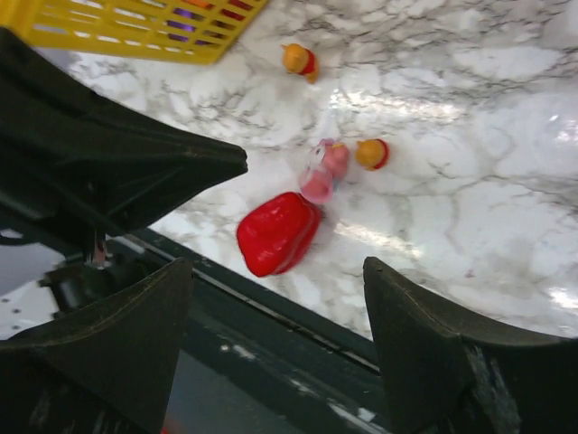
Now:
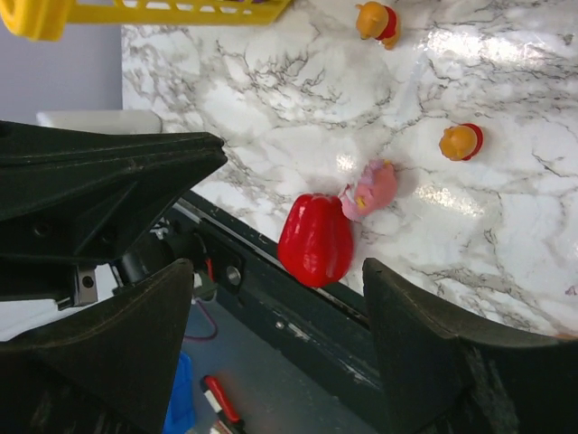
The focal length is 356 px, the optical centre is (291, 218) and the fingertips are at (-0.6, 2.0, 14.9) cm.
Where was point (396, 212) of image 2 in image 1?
[326, 222]
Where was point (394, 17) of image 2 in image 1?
[313, 57]
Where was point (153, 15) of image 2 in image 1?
[104, 47]
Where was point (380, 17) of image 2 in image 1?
[301, 55]
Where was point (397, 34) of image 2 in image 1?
[317, 71]
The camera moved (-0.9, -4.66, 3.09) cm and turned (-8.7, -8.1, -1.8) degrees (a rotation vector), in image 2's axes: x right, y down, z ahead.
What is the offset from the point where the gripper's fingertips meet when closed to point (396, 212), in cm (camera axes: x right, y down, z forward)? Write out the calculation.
Same point in image 1: (326, 222)
Lens distortion: small
Corrected for the turn = (326, 222) rotated by (8.7, 8.1, 1.8) degrees = (379, 169)
Shift in y = 169 − 212 = -43 px
Pixels from centre = 169 − 218 = -49 px
Depth = (focal length × move down − pixels from centre × move ahead) / shift = (356 × (-4.66) − (-49) × 3.09) / (-43) = (-1658.96 − (-151.41)) / (-43) = -1507.55 / (-43) = 35.1 cm
Right of the camera = (x − centre x) × depth / focal length = (396 − 291) × 35.1 / 356 = 10.4 cm
Down from the camera = (y − centre y) × depth / focal length = (212 − 218) × 35.1 / 356 = -0.6 cm
From the fingertips = (right, down, depth) − fingertips = (10.4, -0.6, 35.1) − (-0.6, 2.0, 14.9) = (11.0, -2.6, 20.2) cm
If I closed now, would that point be between the fingertips? no
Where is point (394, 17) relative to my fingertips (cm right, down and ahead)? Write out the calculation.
Same point in image 1: (313, 57)
Lens distortion: small
Corrected for the turn = (313, 57) rotated by (8.7, 8.1, 1.8) degrees = (375, -16)
Shift in y = -16 − 17 = -33 px
Pixels from centre = -16 − 218 = -234 px
Depth = (focal length × move down − pixels from centre × move ahead) / shift = (356 × (-4.66) − (-234) × 3.09) / (-33) = (-1658.96 − (-723.06)) / (-33) = -935.9 / (-33) = 28.4 cm
Right of the camera ≈ 8.3 cm
Down from the camera ≈ -16.3 cm
From the fingertips = (right, down, depth) − fingertips = (8.3, -16.3, 28.4) − (-0.6, 2.0, 14.9) = (8.9, -18.3, 13.5) cm
If I closed now, would that point be between the fingertips? no
